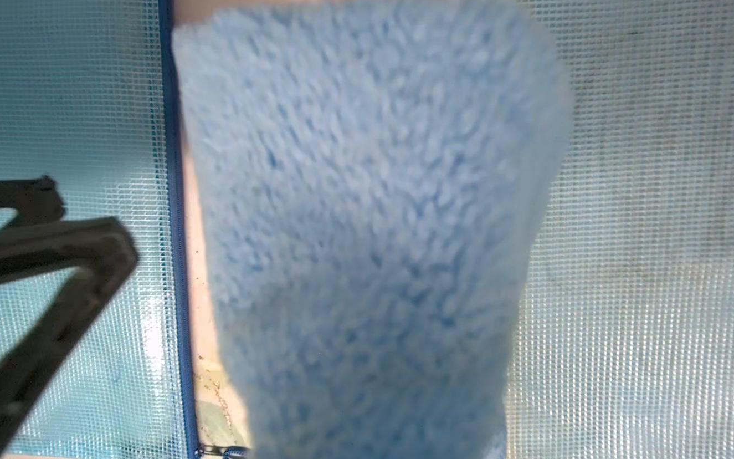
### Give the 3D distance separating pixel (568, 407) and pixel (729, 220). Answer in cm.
12.7 centimetres.

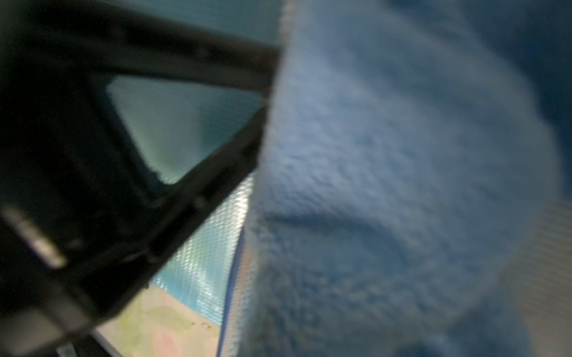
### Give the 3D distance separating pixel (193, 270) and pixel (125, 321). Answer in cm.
10.9 centimetres.

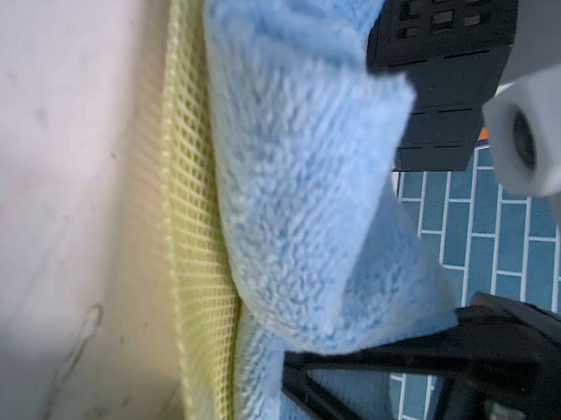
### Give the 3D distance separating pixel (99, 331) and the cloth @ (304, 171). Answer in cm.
4.7 centimetres.

